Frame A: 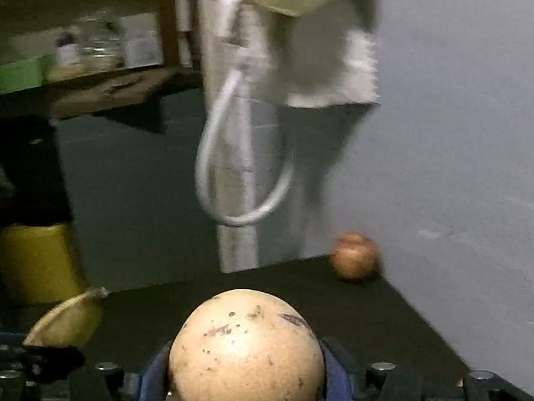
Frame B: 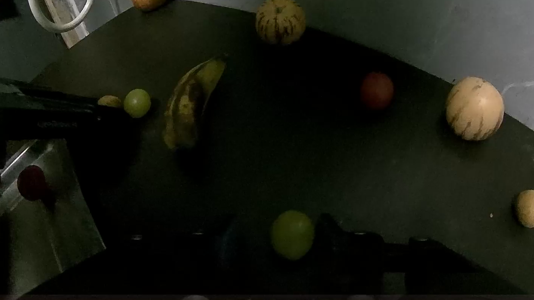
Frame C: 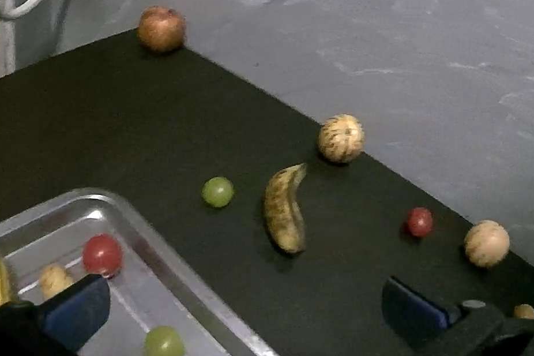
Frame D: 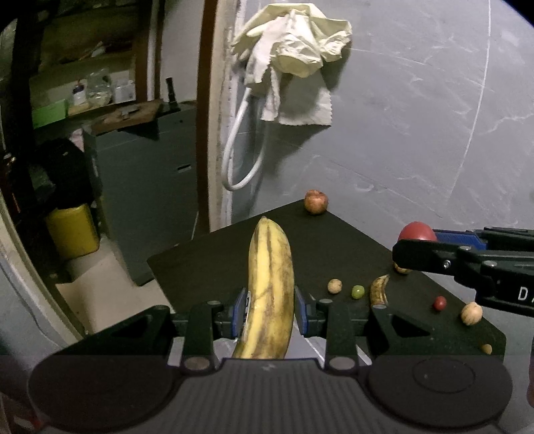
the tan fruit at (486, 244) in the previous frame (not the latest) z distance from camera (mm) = 405
